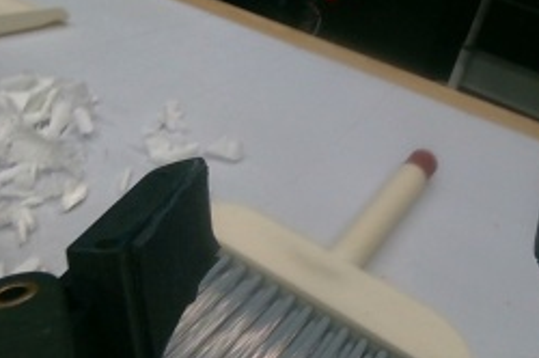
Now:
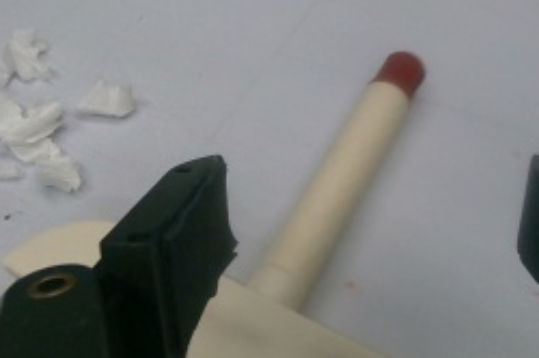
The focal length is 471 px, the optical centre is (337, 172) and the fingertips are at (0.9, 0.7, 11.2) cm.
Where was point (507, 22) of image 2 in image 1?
[493, 148]
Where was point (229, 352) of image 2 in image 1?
[315, 277]
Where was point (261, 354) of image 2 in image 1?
[337, 283]
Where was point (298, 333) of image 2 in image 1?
[361, 278]
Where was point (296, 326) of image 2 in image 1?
[359, 275]
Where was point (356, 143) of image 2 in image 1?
[392, 196]
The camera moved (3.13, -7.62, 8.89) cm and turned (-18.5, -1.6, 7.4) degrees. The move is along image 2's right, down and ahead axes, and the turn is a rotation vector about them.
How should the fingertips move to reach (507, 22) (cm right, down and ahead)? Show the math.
In image 1: (493, 148)
Lens distortion: small
With the camera's turn undone = (493, 148) rotated by (18.5, 1.6, -7.4) degrees = (506, -37)
Parallax in y = -37 − 22 = -59 px
Pixels from centre = -37 − 172 = -209 px
Depth = (focal length × move down − pixels from centre × move ahead) ÷ parallax = (471 × (-7.62) − (-209) × 8.89) ÷ (-59) = (-3589.02 − (-1858.01)) ÷ (-59) = -1731.01 ÷ (-59) = 29.3 cm
Right of the camera = (x − centre x) × depth ÷ focal length = (507 − 337) × 29.3 ÷ 471 = 10.6 cm
Down from the camera = (y − centre y) × depth ÷ focal length = (22 − 172) × 29.3 ÷ 471 = -9.3 cm
Offset = (right, down, depth) − fingertips = (10.6, -9.3, 29.3) − (0.9, 0.7, 11.2) = (9.7, -10.0, 18.1) cm
Between the fingers? no
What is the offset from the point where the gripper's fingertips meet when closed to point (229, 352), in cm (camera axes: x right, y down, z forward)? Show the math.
In image 1: (315, 277)
Lens distortion: small
With the camera's turn undone = (315, 277) rotated by (18.5, 1.6, -7.4) degrees = (332, 125)
Parallax in y = 125 − 352 = -227 px
Pixels from centre = 125 − 172 = -47 px
Depth = (focal length × move down − pixels from centre × move ahead) ÷ parallax = (471 × (-7.62) − (-47) × 8.89) ÷ (-227) = (-3589.02 − (-417.83)) ÷ (-227) = -3171.19 ÷ (-227) = 14.0 cm
Right of the camera = (x − centre x) × depth ÷ focal length = (229 − 337) × 14.0 ÷ 471 = -3.2 cm
Down from the camera = (y − centre y) × depth ÷ focal length = (352 − 172) × 14.0 ÷ 471 = 5.4 cm
Offset = (right, down, depth) − fingertips = (-3.2, 5.4, 14.0) − (0.9, 0.7, 11.2) = (-4.1, 4.7, 2.8) cm
Between the fingers? no
